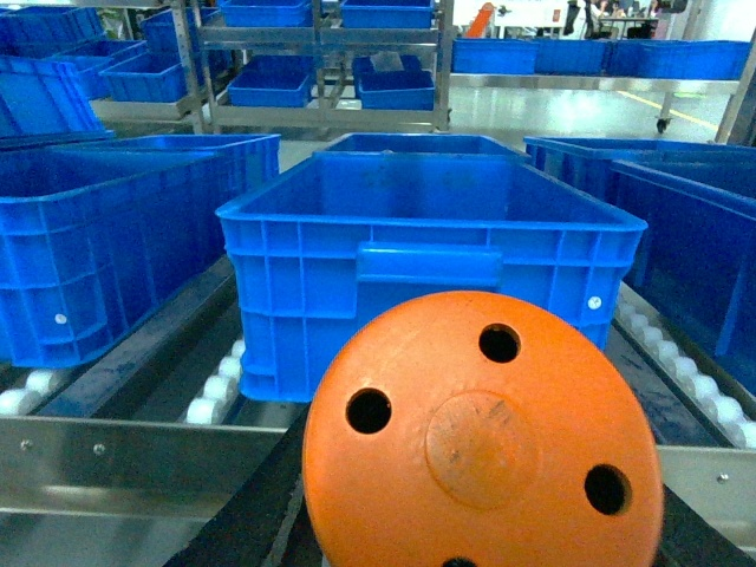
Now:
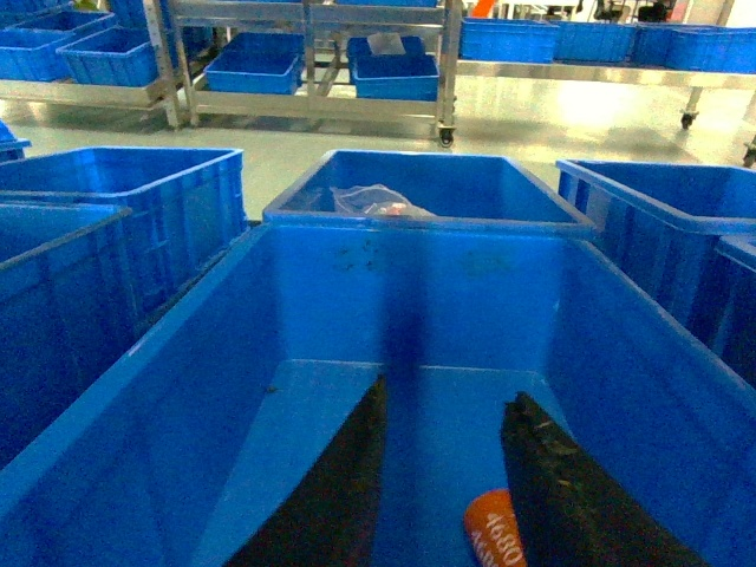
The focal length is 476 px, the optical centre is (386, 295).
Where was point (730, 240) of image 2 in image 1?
[618, 161]
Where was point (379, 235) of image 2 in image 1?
[389, 162]
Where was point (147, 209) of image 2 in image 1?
[227, 160]
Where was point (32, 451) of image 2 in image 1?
[248, 192]
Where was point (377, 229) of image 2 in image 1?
[387, 158]
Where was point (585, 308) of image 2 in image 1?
[520, 198]
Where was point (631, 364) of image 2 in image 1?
[537, 211]
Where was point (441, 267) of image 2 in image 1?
[429, 183]
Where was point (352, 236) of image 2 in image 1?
[371, 163]
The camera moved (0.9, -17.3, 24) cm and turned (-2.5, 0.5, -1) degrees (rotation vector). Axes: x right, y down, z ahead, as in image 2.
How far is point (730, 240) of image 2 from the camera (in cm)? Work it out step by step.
Match in image 1: (618, 161)
Lens distortion: small
Corrected for the turn = (618, 161) rotated by (2.5, -0.5, 1) degrees = (618, 143)
Disparity in x = 618 - 730 = -112 px
Pixels from centre = 618 - 386 = 232 px
Depth = (focal length * move right - pixels from centre * move ahead) / disparity = (476 * 0.9 - 232 * 24) / (-112) = (428.4 - 5568) / (-112) = -5139.6 / (-112) = 45.9 cm
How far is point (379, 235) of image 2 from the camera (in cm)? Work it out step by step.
Match in image 1: (389, 162)
Lens distortion: small
Corrected for the turn = (389, 162) rotated by (2.5, -0.5, 1) degrees = (387, 139)
Disparity in y = 139 - 235 = -96 px
Pixels from centre = 139 - 295 = -156 px
Depth = (focal length * move down - pixels from centre * move ahead) / disparity = (476 * (-17.3) - (-156) * 24) / (-96) = (-8234.8 - (-3744)) / (-96) = -4490.8 / (-96) = 46.8 cm
